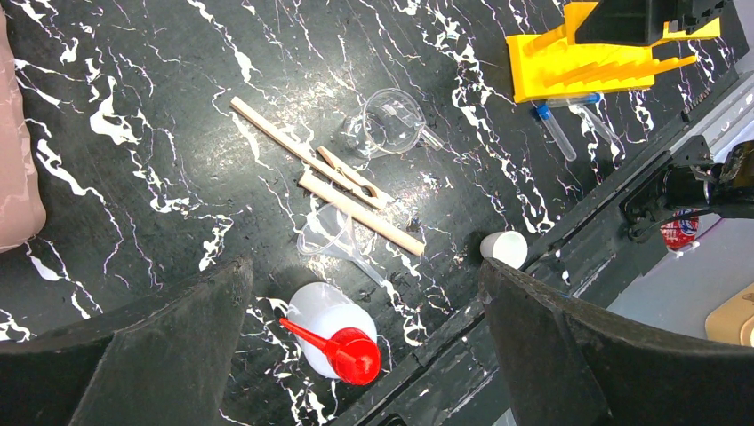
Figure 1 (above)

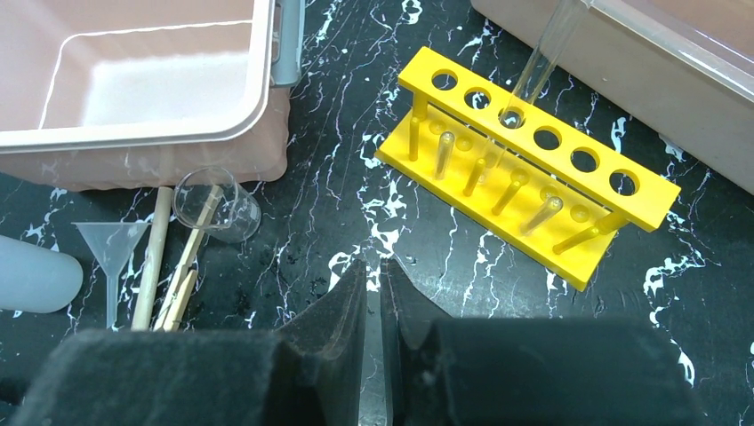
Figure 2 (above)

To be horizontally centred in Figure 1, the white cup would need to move left.
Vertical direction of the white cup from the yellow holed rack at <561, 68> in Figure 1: down
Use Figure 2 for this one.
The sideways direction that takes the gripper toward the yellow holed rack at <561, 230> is right.
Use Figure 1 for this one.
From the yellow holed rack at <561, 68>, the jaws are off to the left as seen in the photo.
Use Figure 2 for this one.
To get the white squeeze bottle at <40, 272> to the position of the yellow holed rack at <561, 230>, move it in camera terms 46.3 centimeters to the right, 3.6 centimeters up and 1.9 centimeters forward.
